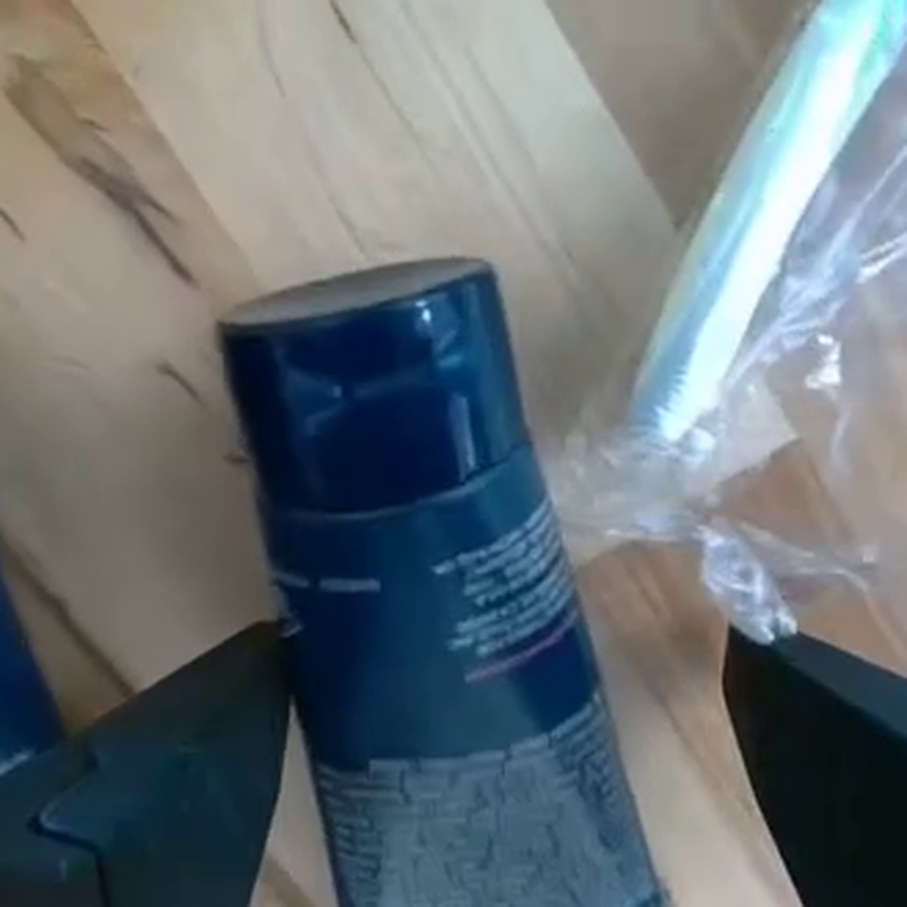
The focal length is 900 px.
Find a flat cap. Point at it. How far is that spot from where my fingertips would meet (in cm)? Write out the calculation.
Where the fingertips would meet: pixel (526, 648), depth: about 10.9 cm
Flat cap: pixel (381, 395), depth: about 8.4 cm
Forward = object depth - fingertip depth = 8.4 - 10.9 = -2.5 cm
Right of the fingertips: about -1.6 cm
Down from the fingertips: about -2.8 cm
Straight-line distance = sqrt(forward^2 + right^2 + down^2) = sqrt((-2.5)^2 + (-1.6)^2 + (-2.8)^2) = 4.1 cm
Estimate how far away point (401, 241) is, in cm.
10.5
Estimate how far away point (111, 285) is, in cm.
10.7
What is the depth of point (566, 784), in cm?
9.7
